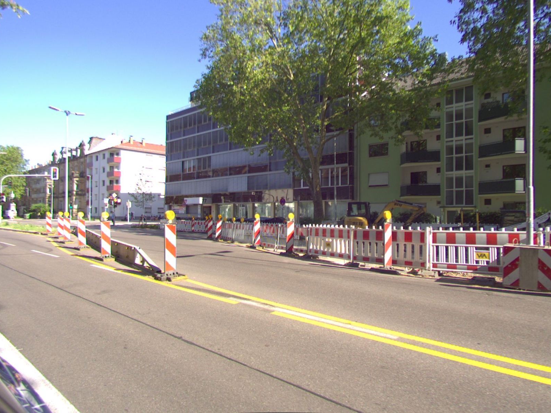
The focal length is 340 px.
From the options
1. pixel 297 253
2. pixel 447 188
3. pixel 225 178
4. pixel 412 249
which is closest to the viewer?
pixel 297 253

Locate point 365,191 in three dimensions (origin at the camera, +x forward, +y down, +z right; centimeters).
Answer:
(3267, -134, 857)

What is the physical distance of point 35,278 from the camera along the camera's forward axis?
8123 millimetres

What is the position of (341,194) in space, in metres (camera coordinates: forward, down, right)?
(33.97, -1.15, 6.59)

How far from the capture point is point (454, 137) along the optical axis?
2756cm

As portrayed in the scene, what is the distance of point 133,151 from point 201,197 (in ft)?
101

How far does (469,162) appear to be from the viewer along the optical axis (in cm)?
2947

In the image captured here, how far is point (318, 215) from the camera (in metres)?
26.3

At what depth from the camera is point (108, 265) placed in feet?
35.2

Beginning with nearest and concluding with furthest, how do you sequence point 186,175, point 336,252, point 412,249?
point 336,252 < point 412,249 < point 186,175

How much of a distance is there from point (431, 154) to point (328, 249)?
22.0 m

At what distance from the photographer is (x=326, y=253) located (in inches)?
417

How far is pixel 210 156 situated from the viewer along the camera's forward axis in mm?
47622

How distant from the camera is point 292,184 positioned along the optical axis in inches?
1497

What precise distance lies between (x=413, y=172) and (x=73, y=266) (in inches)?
1105

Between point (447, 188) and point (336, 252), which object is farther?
point (447, 188)

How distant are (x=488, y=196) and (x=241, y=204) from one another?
26926 millimetres

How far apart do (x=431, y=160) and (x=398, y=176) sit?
3.18 m

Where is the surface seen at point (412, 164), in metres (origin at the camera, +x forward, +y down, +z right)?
(29.68, -3.53, 11.94)

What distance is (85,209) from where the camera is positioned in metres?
78.3

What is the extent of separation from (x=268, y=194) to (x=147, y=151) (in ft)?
146

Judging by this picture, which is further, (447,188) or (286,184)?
(286,184)

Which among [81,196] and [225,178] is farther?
[81,196]
